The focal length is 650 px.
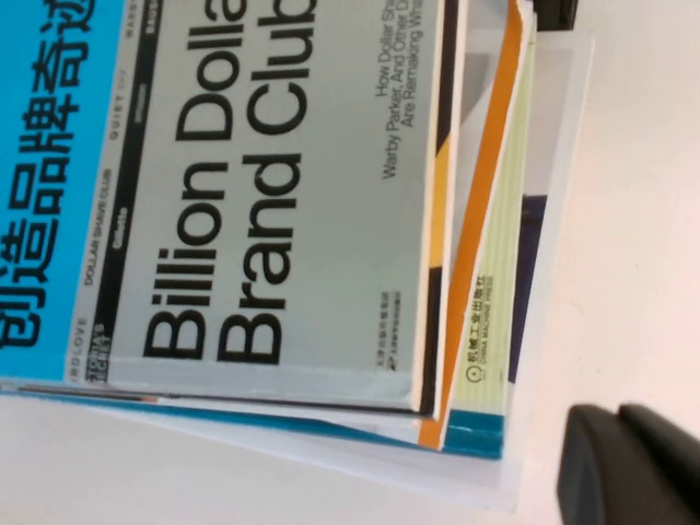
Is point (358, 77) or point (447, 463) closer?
point (358, 77)

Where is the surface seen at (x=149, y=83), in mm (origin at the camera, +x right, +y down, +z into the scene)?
(-73, -74, 249)

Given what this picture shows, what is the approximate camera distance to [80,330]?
0.765ft

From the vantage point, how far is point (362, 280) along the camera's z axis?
0.694 ft

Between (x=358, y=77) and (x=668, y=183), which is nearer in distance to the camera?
(x=358, y=77)

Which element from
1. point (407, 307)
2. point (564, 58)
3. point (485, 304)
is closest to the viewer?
point (407, 307)

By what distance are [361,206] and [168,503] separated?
0.215 meters

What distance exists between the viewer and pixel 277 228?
0.731 feet

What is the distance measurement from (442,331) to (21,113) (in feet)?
0.608

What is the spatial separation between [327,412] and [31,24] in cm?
19.8

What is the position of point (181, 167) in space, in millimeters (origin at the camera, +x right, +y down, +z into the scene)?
(-59, -41, 238)

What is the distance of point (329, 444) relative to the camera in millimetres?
283

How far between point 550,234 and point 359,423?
11.8cm

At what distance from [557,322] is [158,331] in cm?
19.1

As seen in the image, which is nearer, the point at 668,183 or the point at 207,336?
the point at 207,336

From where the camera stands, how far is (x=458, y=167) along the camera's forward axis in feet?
0.867

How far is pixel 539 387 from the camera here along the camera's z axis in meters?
0.314

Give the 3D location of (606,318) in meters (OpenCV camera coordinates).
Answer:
(0.124, 0.018, 0.314)

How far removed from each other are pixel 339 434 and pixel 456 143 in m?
0.127

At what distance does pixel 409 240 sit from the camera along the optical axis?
21.1 cm

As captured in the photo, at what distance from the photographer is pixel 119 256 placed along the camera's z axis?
0.236 m

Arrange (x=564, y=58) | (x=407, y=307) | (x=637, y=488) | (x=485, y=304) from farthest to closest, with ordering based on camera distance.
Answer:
(x=564, y=58) → (x=485, y=304) → (x=407, y=307) → (x=637, y=488)

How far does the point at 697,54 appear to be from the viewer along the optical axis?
333 mm
